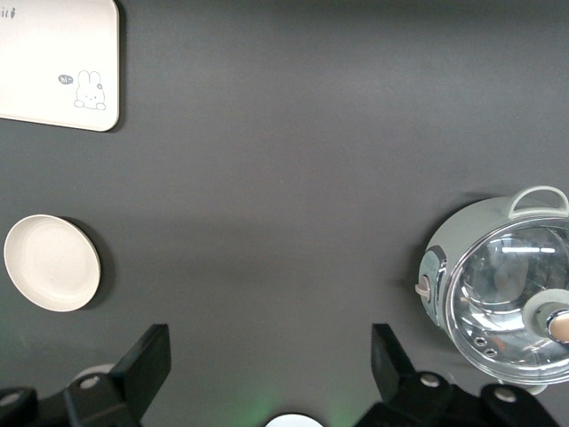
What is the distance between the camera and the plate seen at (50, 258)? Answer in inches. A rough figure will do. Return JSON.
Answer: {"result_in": 27}
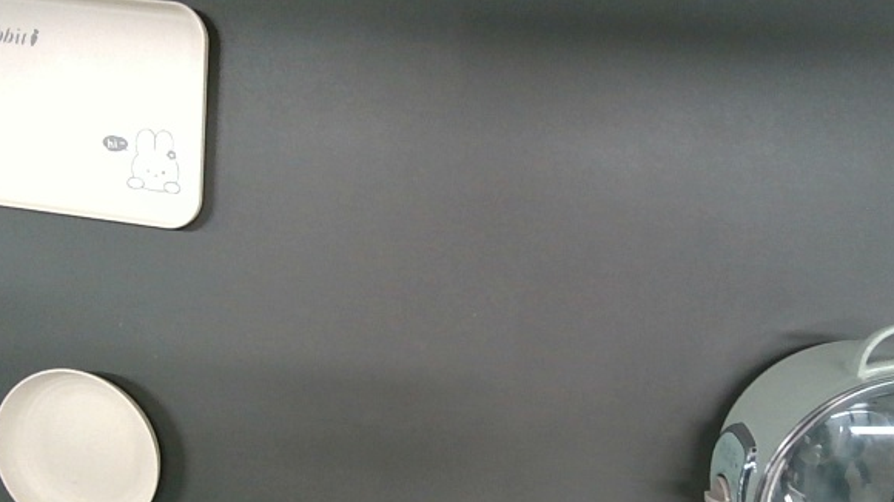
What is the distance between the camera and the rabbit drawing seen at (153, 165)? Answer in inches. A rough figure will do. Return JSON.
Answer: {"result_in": 24}
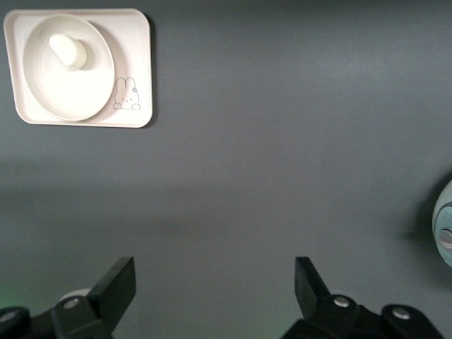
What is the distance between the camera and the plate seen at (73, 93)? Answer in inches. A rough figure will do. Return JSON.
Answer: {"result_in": 22}
